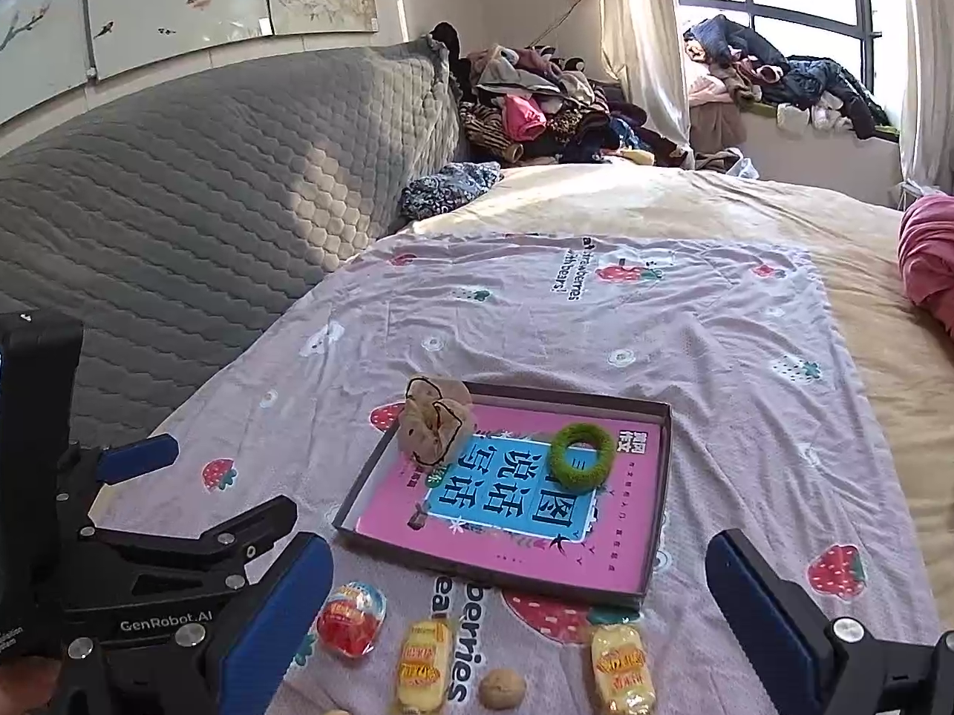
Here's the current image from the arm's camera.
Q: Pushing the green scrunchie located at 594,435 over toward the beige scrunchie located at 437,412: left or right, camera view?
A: left
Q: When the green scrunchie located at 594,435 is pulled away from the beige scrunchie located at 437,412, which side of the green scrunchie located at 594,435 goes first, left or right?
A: right
